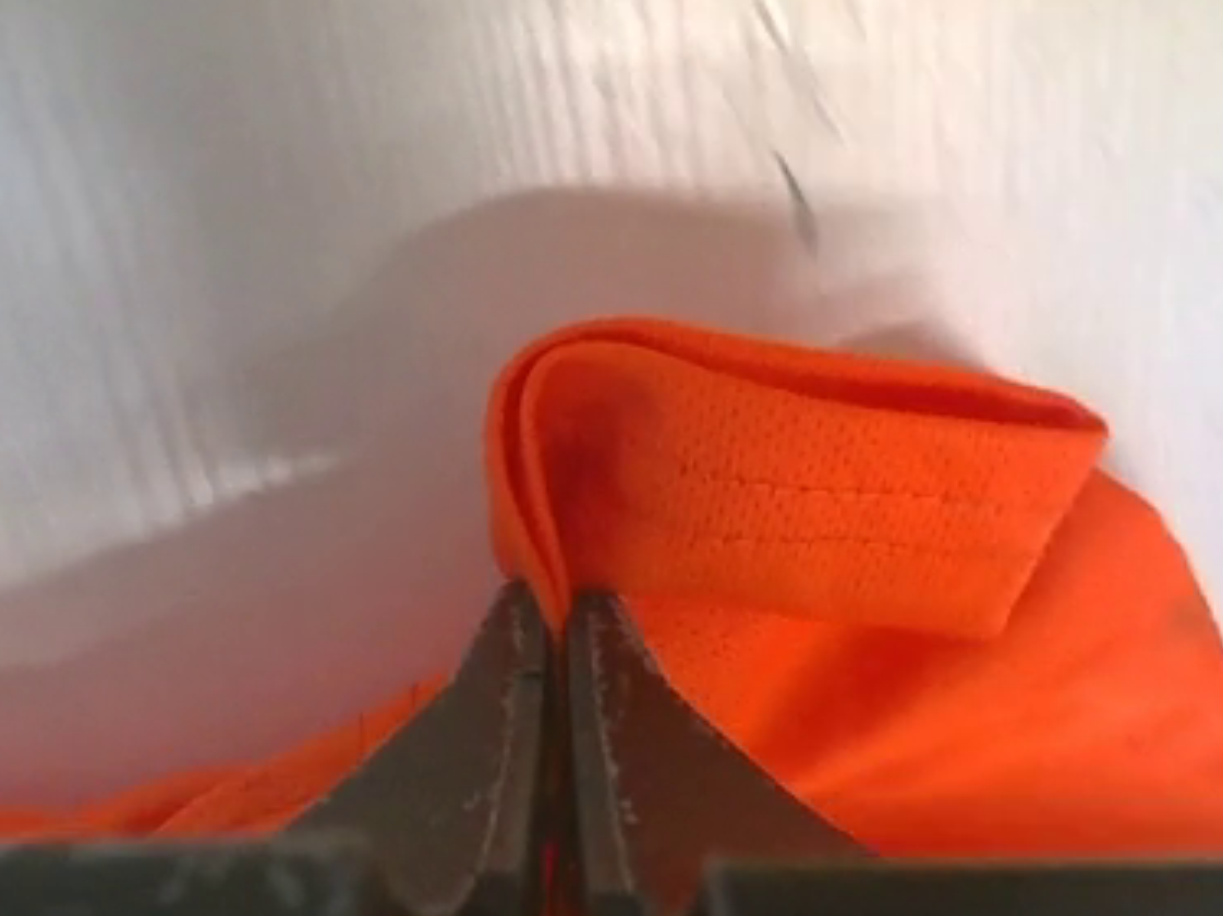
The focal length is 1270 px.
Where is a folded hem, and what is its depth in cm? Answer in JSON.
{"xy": [812, 489], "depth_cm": 16.3}
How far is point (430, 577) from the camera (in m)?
0.18
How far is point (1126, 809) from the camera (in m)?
0.20
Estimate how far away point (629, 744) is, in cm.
9.5
